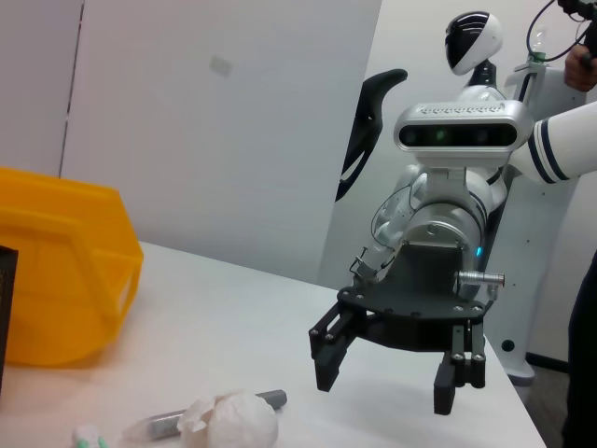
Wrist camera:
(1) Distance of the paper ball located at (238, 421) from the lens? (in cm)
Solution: approximately 35.1 cm
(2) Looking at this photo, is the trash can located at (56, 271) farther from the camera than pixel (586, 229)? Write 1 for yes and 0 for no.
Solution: 0
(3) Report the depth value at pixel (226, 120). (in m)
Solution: approximately 0.833 m
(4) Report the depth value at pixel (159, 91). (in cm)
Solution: approximately 81.7 cm
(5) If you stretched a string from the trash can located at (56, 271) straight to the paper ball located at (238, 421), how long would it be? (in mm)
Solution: approximately 170 mm
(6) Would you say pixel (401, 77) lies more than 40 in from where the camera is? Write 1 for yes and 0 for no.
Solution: 1
